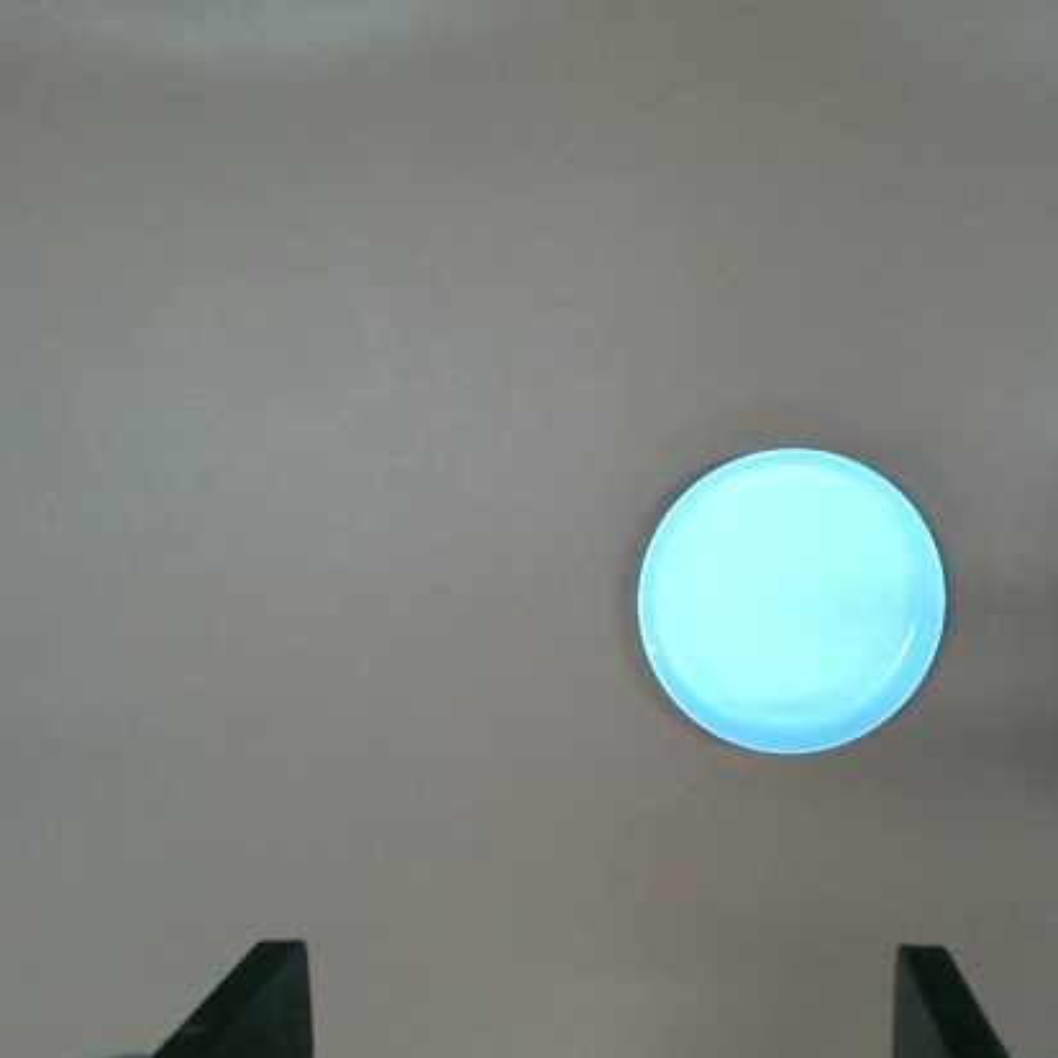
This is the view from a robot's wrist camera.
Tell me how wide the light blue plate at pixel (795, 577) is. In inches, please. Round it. 7
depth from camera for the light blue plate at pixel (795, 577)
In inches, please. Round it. 24
